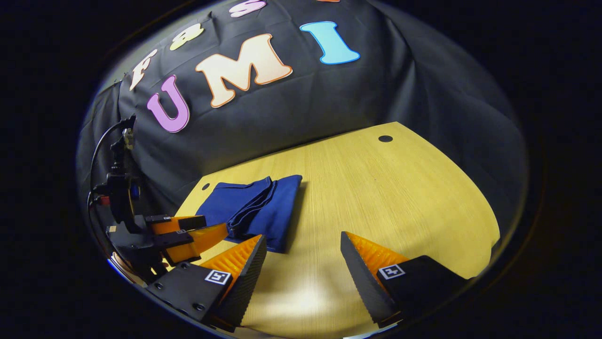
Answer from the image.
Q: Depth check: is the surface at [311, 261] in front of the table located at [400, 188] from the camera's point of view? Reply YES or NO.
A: YES
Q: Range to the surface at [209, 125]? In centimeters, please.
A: Somewhere near 57.3 centimeters.
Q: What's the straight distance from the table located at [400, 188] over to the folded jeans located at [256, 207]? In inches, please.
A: My estimate is 14.6 inches.
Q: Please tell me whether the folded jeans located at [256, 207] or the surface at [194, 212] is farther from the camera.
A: That's the surface at [194, 212].
